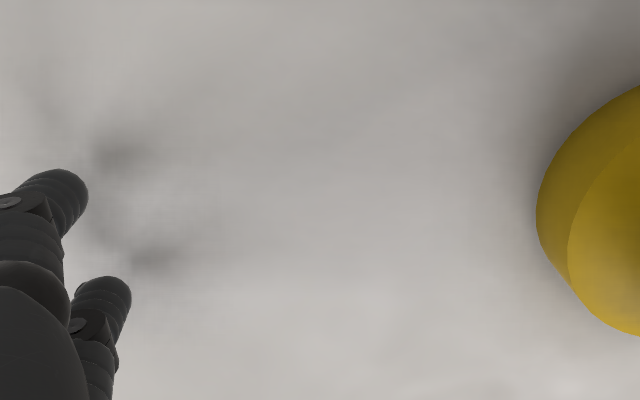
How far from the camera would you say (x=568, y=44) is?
125 mm

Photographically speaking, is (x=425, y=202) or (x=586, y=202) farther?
(x=425, y=202)

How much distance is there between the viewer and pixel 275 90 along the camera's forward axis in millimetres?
132

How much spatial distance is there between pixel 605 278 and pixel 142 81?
5.55 inches

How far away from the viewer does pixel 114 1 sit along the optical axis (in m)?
0.123

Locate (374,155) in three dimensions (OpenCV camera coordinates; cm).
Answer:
(1.7, -1.4, 14.0)

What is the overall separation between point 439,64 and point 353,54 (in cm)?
2.4

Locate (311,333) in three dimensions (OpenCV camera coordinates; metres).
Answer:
(-0.003, 0.049, 0.170)

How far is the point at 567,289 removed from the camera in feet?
0.521

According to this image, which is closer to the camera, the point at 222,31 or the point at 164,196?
the point at 222,31

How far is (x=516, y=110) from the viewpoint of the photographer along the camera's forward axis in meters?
0.133

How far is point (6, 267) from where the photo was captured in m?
0.078

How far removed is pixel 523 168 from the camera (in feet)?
0.460

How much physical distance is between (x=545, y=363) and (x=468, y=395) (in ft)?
0.104

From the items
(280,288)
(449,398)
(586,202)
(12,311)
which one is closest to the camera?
(12,311)

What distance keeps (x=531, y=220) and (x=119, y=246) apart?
5.39 inches

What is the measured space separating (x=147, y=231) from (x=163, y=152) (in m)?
0.029

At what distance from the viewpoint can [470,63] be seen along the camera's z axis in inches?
5.02

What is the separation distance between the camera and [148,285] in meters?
0.163

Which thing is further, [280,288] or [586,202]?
[280,288]

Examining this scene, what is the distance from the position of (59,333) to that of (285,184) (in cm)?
8.5

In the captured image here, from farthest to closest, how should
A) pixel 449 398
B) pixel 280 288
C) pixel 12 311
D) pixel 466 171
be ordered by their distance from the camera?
pixel 449 398 > pixel 280 288 > pixel 466 171 > pixel 12 311

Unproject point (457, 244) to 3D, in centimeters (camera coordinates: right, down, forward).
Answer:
(4.6, 1.5, 15.2)
